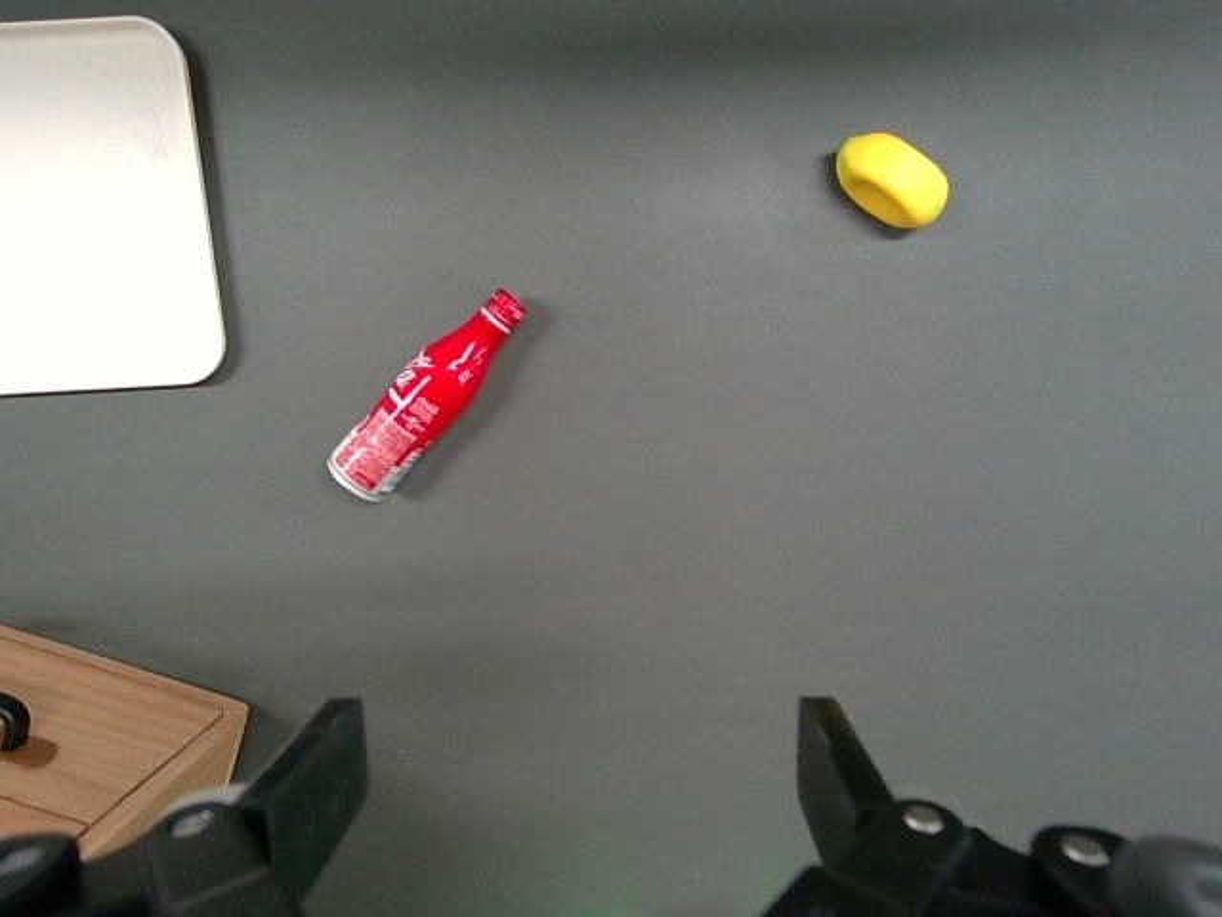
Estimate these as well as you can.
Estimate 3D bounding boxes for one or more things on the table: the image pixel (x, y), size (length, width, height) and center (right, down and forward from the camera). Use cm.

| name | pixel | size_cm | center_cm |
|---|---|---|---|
| yellow object | [886, 176] | [8.1, 4.9, 5.0] | [20.0, -20.0, 53.1] |
| red bottle | [438, 384] | [18.5, 5.0, 5.0] | [-13.3, -4.9, 55.8] |

